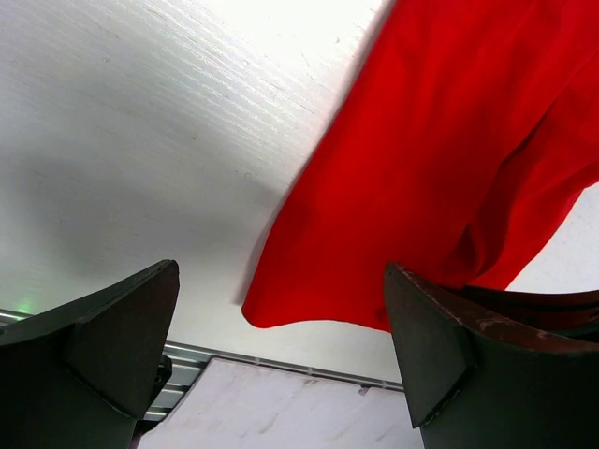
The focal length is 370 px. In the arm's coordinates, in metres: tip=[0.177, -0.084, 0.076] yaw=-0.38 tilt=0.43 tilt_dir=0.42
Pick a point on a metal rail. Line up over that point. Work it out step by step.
Metal rail: at (282, 365)
Spot straight below the gripper: (246, 194)
Gap right in the image ≈ 0.019 m
Gap up in the image ≈ -0.164 m
Image right, in the arm's axes = (cos(yaw), sin(yaw)) = (cos(-0.38), sin(-0.38)) = (0.929, -0.371)
Image up, in the arm's axes = (-sin(yaw), cos(yaw)) = (0.371, 0.929)
Move = gap right × image right + gap up × image up = 0.019 × (0.929, -0.371) + (-0.164) × (0.371, 0.929) = (-0.043, -0.159) m
Goal = tip + move = (0.177, -0.084) + (-0.043, -0.159) = (0.134, -0.243) m
Length of the move = √((-0.043)² + (-0.159)²) = 0.165 m
Lined up already (within 0.02 m)? 0.165 ≥ 0.02, so no
